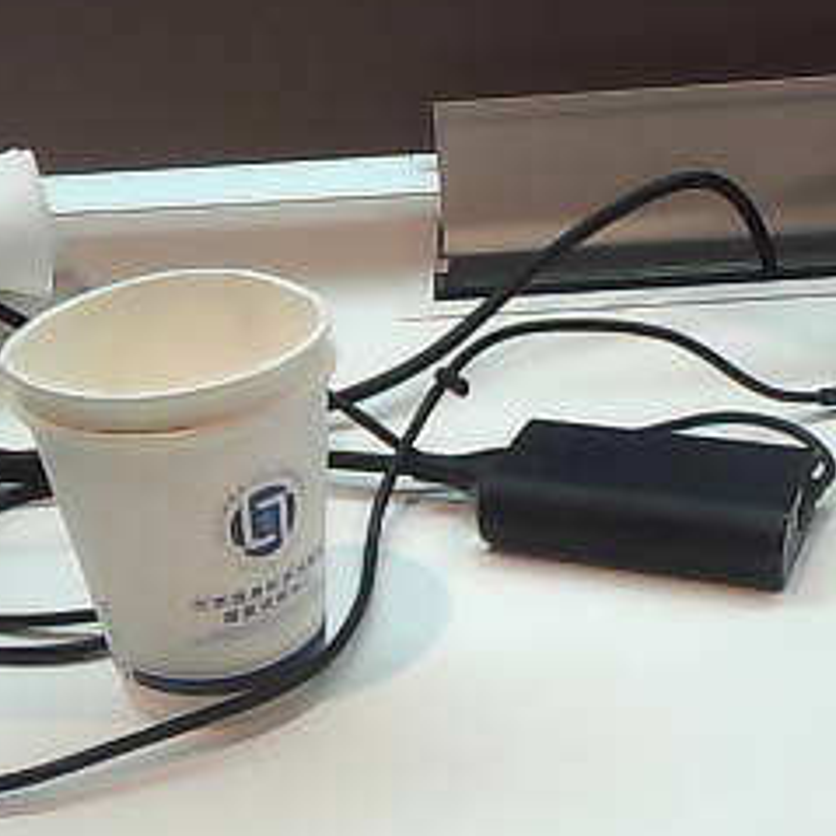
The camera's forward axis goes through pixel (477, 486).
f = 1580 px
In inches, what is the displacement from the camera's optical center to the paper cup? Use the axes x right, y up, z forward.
(-2.4, 0.4, 13.6)
